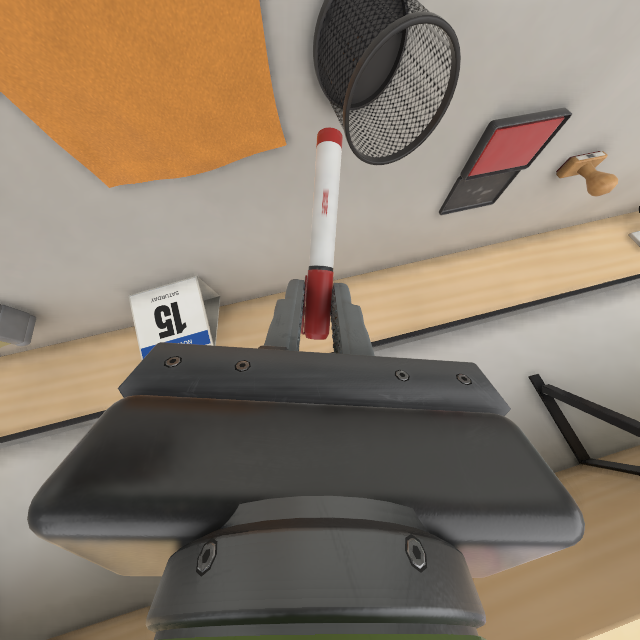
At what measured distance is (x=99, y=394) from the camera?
1.493ft

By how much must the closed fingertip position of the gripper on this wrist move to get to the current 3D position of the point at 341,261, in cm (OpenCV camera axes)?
(4.8, -10.6, 32.5)

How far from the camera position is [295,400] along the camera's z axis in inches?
2.50

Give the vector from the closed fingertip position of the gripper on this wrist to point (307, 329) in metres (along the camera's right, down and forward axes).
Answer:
(-0.007, 0.025, -0.008)

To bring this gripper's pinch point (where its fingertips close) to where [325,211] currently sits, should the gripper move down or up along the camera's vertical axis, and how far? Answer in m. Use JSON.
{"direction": "up", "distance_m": 0.051}

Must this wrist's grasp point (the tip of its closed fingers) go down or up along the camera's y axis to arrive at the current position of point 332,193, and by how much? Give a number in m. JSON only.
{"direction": "up", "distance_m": 0.063}

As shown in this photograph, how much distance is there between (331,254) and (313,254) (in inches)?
0.47

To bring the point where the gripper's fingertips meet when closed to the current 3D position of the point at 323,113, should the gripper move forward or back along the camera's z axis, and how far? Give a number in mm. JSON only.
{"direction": "forward", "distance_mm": 77}

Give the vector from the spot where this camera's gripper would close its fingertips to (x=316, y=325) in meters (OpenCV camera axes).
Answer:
(-0.001, 0.022, -0.010)

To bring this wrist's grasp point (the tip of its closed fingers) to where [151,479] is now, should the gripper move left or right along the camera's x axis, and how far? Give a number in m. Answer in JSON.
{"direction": "left", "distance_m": 0.031}

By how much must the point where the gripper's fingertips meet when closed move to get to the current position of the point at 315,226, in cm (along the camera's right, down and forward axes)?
(-0.1, -4.3, -1.3)

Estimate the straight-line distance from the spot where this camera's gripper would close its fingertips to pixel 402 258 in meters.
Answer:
0.442

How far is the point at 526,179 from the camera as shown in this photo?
1.325 feet

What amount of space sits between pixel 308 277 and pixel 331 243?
2.7 centimetres

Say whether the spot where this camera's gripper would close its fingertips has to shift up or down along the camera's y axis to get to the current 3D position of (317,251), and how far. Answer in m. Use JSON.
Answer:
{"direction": "up", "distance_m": 0.026}

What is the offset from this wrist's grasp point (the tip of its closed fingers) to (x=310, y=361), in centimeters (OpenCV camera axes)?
(-0.1, 3.2, -8.8)

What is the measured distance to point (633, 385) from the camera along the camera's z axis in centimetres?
50.5

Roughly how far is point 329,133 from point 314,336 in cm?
12.9

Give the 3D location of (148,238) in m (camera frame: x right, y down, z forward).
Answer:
(-0.241, -0.114, 0.321)

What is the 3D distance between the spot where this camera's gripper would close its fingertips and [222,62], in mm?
208
